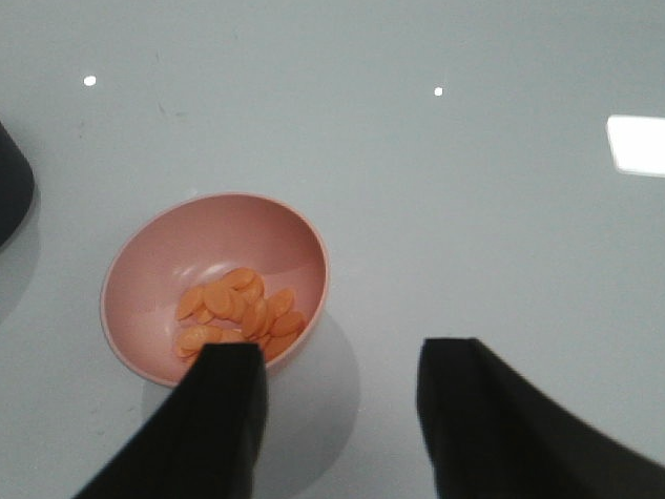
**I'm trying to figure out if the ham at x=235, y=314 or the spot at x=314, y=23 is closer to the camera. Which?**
the ham at x=235, y=314

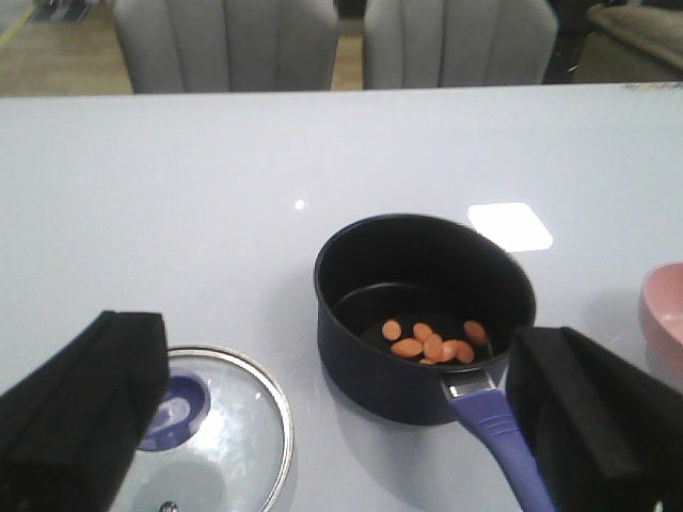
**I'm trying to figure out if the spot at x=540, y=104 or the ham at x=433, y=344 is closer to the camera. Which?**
the ham at x=433, y=344

